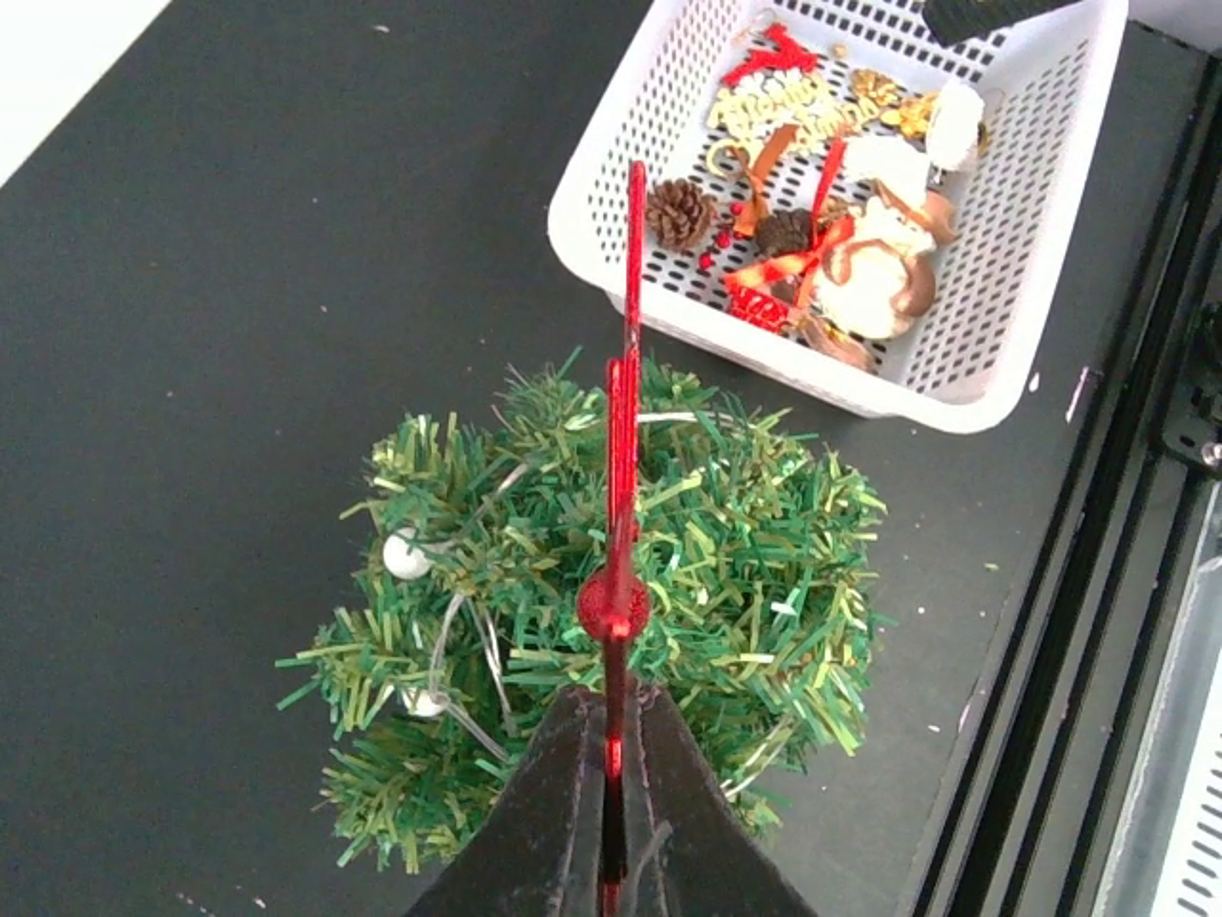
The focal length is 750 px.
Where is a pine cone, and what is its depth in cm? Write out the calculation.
Pixel: (680, 214)
Edge pixels: (662, 244), (693, 183)
Size in the image = √((693 − 662)² + (244 − 183)²) = 68 px
Actual size ≈ 4.4 cm
Depth = focal length × actual size / size in the image = 750 × 4.4 / 68 = 48.5 cm
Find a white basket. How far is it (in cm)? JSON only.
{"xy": [957, 373], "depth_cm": 42.8}
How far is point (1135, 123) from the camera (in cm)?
56.9
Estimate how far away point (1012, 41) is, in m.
0.516
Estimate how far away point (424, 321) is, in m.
0.484
